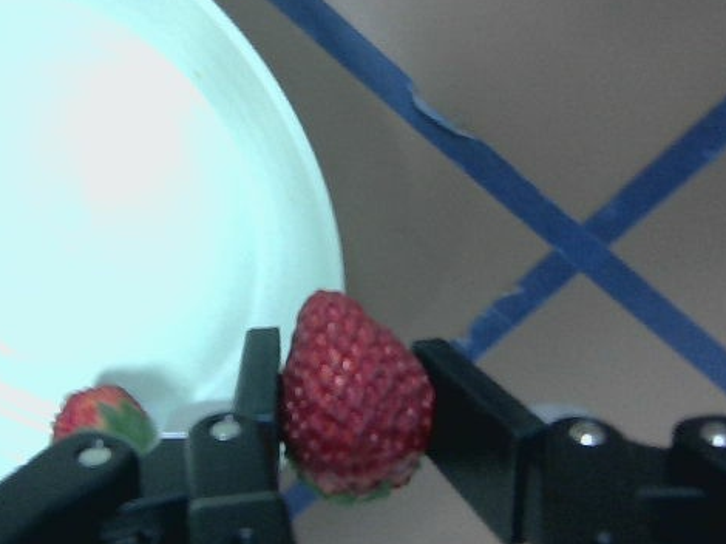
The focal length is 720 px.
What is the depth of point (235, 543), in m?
0.080
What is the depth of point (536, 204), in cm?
19.8
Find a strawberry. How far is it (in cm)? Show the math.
Position in the image: (359, 397)
Opposite edges: (330, 496), (378, 323)
Span in pixels = sqrt((378 - 330)^2 + (496 - 323)^2) = 180 px
True span ≈ 3.2 cm
Distance = focal length * true span / span in pixels = 720 * 3.2 / 180 = 12.8 cm
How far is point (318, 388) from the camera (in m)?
0.128
